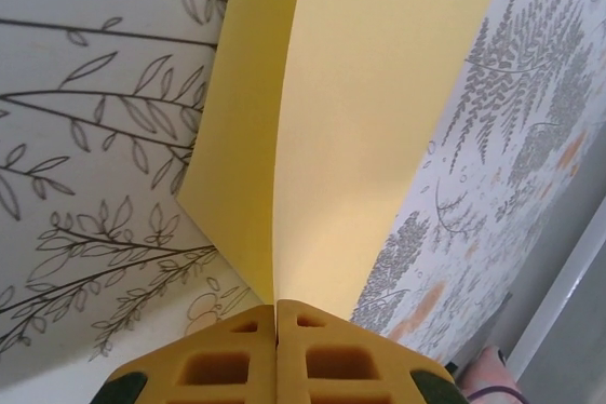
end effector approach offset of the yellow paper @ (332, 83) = 1.7 cm
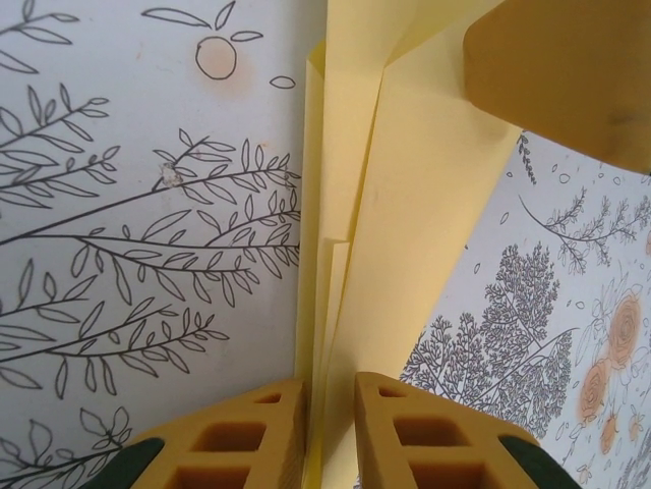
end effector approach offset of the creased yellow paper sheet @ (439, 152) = 3.5 cm
